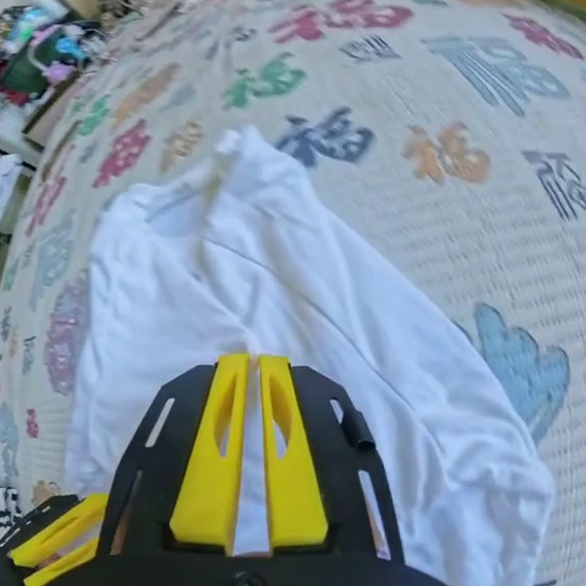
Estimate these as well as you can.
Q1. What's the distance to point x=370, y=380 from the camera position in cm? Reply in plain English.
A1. In this image, the depth of point x=370, y=380 is roughly 16.0 cm.

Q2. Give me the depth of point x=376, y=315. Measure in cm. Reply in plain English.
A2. From the look of it, point x=376, y=315 is 17.5 cm from the camera.

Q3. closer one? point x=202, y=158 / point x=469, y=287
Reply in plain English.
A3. Comparing point x=202, y=158 and point x=469, y=287, the smaller distance from the camera belongs to point x=469, y=287.

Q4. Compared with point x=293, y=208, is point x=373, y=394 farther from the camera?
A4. no

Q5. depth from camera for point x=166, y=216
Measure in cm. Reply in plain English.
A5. From the look of it, point x=166, y=216 is 27.3 cm from the camera.

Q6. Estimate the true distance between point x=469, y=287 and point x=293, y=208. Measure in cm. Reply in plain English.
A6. The direct distance between point x=469, y=287 and point x=293, y=208 works out to 13.0 cm.

